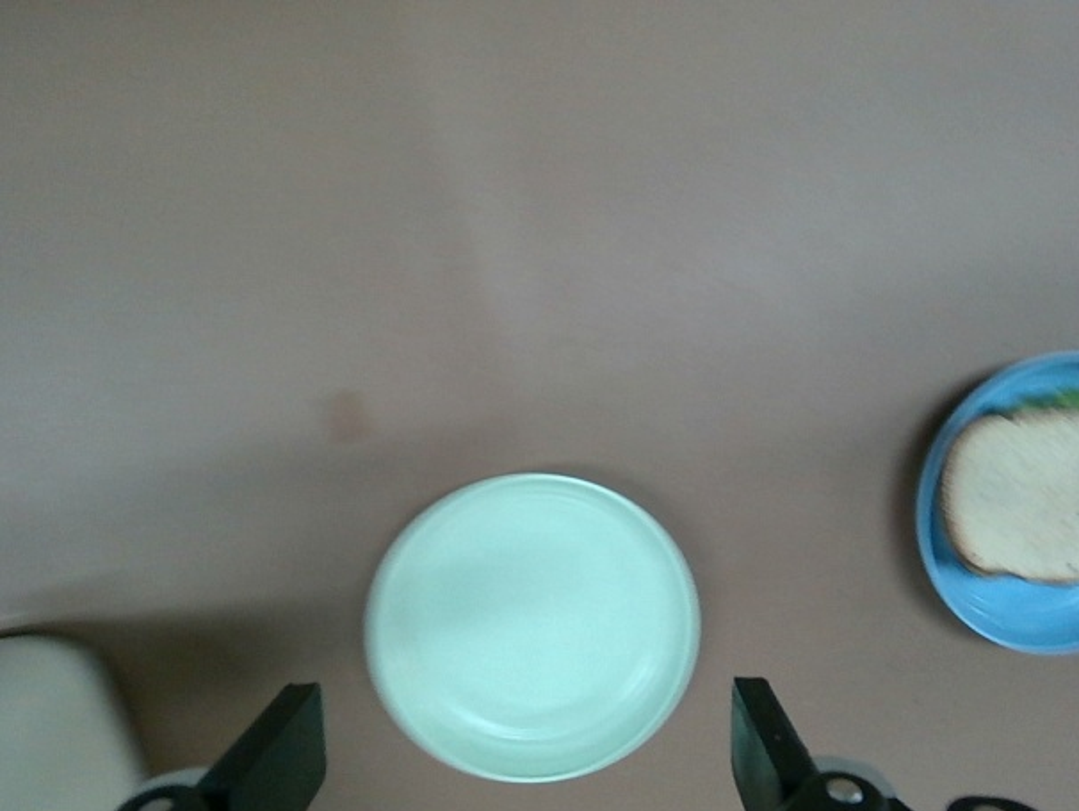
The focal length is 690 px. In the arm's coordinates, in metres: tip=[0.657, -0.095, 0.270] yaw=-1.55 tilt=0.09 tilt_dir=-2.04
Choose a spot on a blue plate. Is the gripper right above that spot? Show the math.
Blue plate: at (1026, 615)
Spot straight below the gripper: (527, 485)
Gap right in the picture ≈ 0.337 m
Gap up in the picture ≈ -0.103 m
Picture right, in the arm's axes = (cos(yaw), sin(yaw)) = (cos(-1.55), sin(-1.55)) = (0.021, -1.000)
Picture up, in the arm's axes = (-sin(yaw), cos(yaw)) = (1.000, 0.021)
Move = gap right * picture right + gap up * picture up = 0.337 * (0.021, -1.000) + (-0.103) * (1.000, 0.021) = (-0.096, -0.339) m
Target = tip + move = (0.657, -0.095) + (-0.096, -0.339) = (0.561, -0.434) m
Distance to move = sqrt((-0.096)^2 + (-0.339)^2) = 0.352 m
Lined up (within 0.02 m)? 0.352 >= 0.02, so no
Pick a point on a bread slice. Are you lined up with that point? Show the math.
Bread slice: at (1038, 482)
Spot straight below the gripper: (527, 485)
Gap right in the picture ≈ 0.324 m
Gap up in the picture ≈ -0.007 m
Picture right, in the arm's axes = (cos(yaw), sin(yaw)) = (cos(-1.55), sin(-1.55)) = (0.021, -1.000)
Picture up, in the arm's axes = (-sin(yaw), cos(yaw)) = (1.000, 0.021)
Move = gap right * picture right + gap up * picture up = 0.324 * (0.021, -1.000) + (-0.007) * (1.000, 0.021) = (0.000, -0.324) m
Target = tip + move = (0.657, -0.095) + (0.000, -0.324) = (0.657, -0.419) m
Distance to move = sqrt(0.000^2 + (-0.324)^2) = 0.324 m
Lined up (within 0.02 m)? 0.324 >= 0.02, so no
